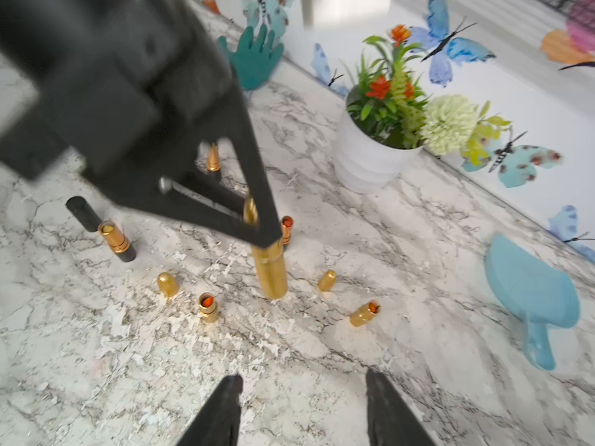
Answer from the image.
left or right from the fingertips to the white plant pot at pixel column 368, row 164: Right.
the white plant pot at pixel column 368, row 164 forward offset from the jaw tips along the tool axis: 12.8 inches.
